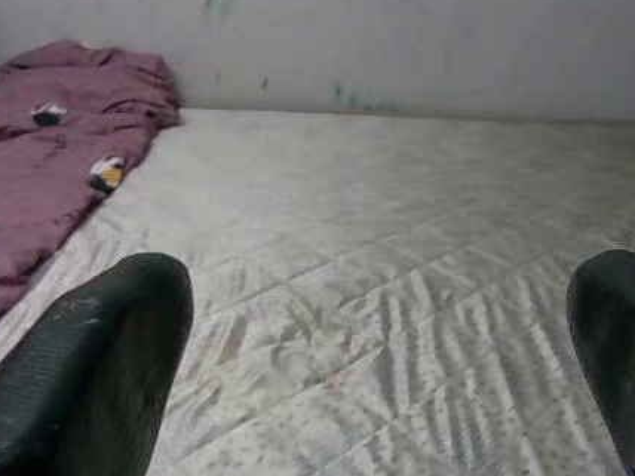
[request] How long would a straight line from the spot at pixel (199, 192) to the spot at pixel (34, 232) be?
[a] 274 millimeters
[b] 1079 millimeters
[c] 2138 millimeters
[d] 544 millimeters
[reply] a
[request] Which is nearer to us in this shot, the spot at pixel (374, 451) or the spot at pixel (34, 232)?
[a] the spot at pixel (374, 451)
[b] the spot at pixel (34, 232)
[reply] a
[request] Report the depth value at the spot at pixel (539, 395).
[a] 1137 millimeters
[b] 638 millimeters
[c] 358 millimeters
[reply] b
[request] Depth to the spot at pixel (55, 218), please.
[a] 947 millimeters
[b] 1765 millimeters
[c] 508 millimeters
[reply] a
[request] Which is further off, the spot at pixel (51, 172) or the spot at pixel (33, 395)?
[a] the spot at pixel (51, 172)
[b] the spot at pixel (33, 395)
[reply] a
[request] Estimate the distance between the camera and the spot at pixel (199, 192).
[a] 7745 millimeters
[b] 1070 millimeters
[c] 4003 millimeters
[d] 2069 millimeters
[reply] b
